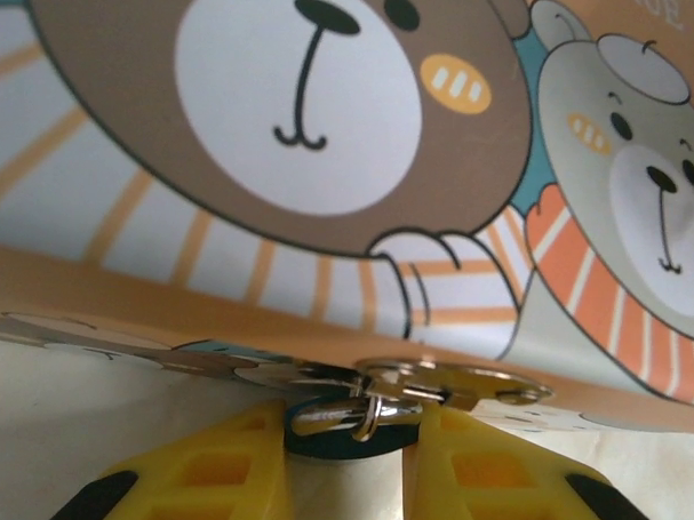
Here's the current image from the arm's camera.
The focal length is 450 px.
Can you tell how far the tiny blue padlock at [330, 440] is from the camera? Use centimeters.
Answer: 8.9 centimetres.
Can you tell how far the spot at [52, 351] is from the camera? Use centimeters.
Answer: 8.6 centimetres.
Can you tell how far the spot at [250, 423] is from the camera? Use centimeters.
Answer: 8.0 centimetres.
